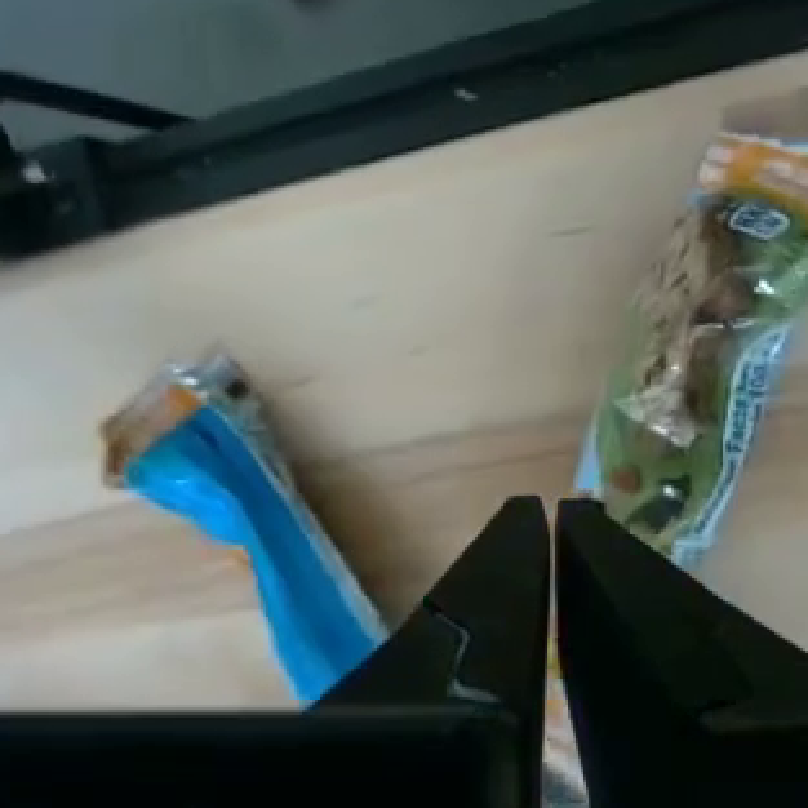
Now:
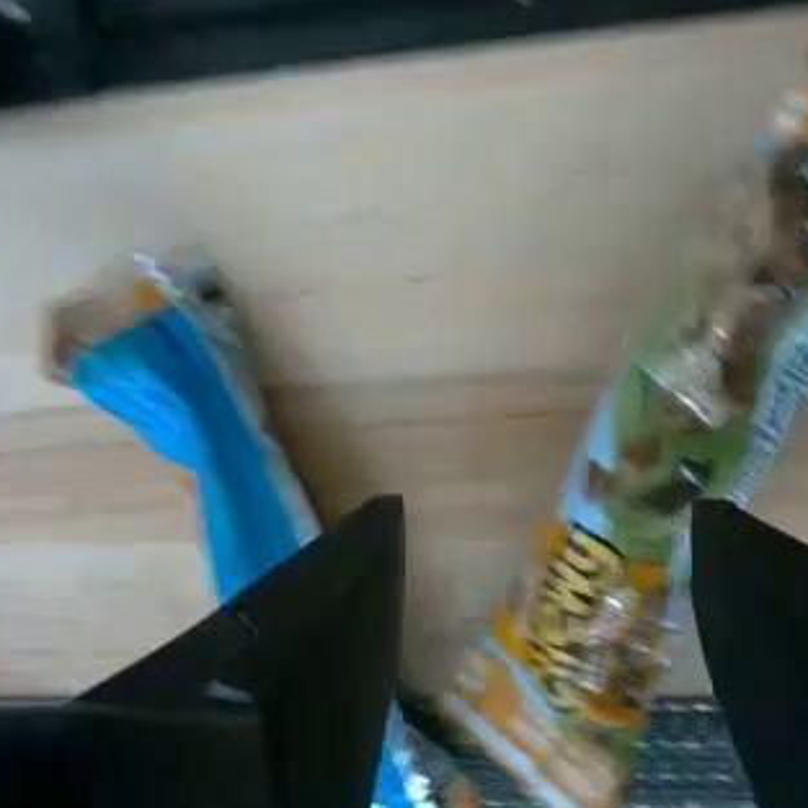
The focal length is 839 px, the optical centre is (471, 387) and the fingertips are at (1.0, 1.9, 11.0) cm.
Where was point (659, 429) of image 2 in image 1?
[638, 457]
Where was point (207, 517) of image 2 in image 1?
[262, 587]
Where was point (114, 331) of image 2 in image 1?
[158, 435]
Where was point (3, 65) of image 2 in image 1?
[30, 220]
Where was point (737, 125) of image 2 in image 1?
[676, 178]
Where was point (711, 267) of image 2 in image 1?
[660, 312]
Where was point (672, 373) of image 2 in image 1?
[641, 407]
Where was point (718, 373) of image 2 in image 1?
[681, 401]
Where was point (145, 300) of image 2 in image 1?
[180, 404]
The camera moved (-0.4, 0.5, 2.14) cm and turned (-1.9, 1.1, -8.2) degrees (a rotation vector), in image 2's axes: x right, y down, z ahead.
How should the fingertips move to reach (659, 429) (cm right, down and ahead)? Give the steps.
Match in image 1: (638, 457)
Lens distortion: small
With the camera's turn undone = (638, 457) rotated by (1.9, -1.1, 8.2) degrees = (611, 451)
Shift in x = 611 - 659 = -48 px
Pixels from centre = 611 - 471 = 140 px
Depth = (focal length · move right - pixels from centre · move ahead) / shift = (839 · (-0.4) - 140 · 2.14) / (-48) = (-335.6 - 299.6) / (-48) = -635.2 / (-48) = 13.2 cm
Right of the camera = (x - centre x) · depth / focal length = (659 - 471) · 13.2 / 839 = 3.0 cm
Down from the camera = (y - centre y) · depth / focal length = (429 - 387) · 13.2 / 839 = 0.7 cm
Offset = (right, down, depth) - fingertips = (3.0, 0.7, 13.2) - (1.0, 1.9, 11.0) = (2.0, -1.2, 2.2) cm
Between the fingers? no
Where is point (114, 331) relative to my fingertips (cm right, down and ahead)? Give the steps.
Match in image 1: (158, 435)
Lens distortion: small
With the camera's turn undone = (158, 435) rotated by (1.9, -1.1, 8.2) degrees = (138, 361)
Shift in y = 361 - 331 = 30 px
Pixels from centre = 361 - 387 = -26 px
Depth = (focal length · move down - pixels from centre · move ahead) / shift = (839 · 0.5 - (-26) · 2.14) / 30 = (419.5 - (-55.64)) / 30 = 475.14 / 30 = 15.8 cm
Right of the camera = (x - centre x) · depth / focal length = (114 - 471) · 15.8 / 839 = -6.7 cm
Down from the camera = (y - centre y) · depth / focal length = (331 - 387) · 15.8 / 839 = -1.1 cm
Offset = (right, down, depth) - fingertips = (-6.7, -1.1, 15.8) - (1.0, 1.9, 11.0) = (-7.7, -3.0, 4.8) cm
Between the fingers? no
